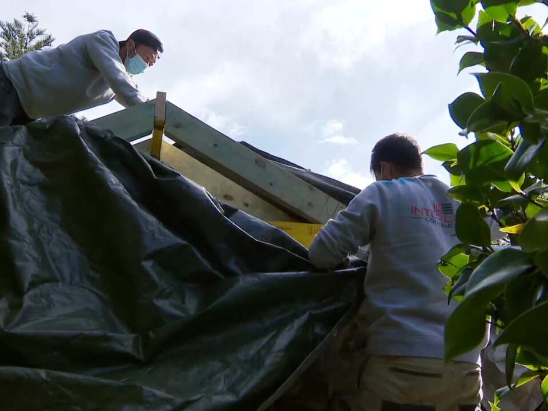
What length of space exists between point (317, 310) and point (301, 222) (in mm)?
1099

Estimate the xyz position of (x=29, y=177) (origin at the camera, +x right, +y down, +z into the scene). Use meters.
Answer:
(-0.80, -0.09, 1.74)

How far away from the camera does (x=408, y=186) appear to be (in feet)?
6.49

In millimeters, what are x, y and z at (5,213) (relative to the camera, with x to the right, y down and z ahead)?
(-815, 23, 1603)

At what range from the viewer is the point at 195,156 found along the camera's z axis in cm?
268

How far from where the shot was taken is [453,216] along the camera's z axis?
198cm

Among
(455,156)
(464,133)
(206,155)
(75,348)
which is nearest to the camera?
(464,133)

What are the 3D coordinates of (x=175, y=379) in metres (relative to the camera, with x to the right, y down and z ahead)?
(-0.26, 0.45, 1.39)

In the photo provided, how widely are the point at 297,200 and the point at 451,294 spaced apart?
6.65ft

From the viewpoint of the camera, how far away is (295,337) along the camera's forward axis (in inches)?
62.6

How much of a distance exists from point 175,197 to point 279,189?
880 mm

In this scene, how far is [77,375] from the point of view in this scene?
1.29 metres

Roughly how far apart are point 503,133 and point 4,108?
2725 mm

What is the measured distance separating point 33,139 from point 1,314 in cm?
69

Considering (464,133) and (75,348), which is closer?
(464,133)

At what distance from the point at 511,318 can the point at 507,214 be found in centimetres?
22

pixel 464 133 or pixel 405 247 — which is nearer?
pixel 464 133

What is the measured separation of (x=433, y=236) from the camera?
1890 mm

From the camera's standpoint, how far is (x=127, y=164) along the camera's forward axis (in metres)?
1.87

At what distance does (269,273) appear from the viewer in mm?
1712

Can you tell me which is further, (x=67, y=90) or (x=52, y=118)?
(x=67, y=90)

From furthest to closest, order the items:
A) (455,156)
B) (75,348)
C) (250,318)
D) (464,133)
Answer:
(250,318), (75,348), (455,156), (464,133)

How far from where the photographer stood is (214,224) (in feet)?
5.83
